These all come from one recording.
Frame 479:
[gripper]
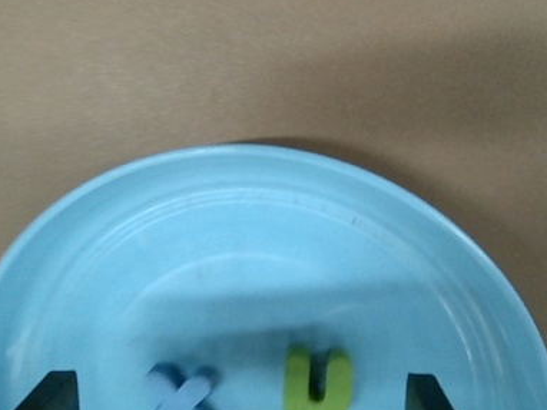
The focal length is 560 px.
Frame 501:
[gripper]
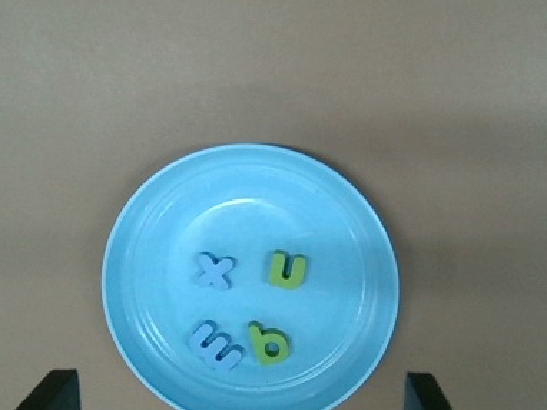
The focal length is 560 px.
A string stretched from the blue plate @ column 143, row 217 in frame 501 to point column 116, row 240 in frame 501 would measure one inch.
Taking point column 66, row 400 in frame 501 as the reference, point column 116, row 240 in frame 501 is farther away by nine inches.
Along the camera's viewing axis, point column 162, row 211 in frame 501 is fifteen inches out.
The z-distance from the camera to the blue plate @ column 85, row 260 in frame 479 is eight inches.
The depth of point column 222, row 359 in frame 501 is sixteen inches.
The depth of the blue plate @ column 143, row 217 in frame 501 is fifteen inches.
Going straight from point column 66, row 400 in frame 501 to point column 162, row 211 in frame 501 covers ten inches.
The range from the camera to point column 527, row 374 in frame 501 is sixteen inches.
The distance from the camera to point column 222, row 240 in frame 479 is eight inches.
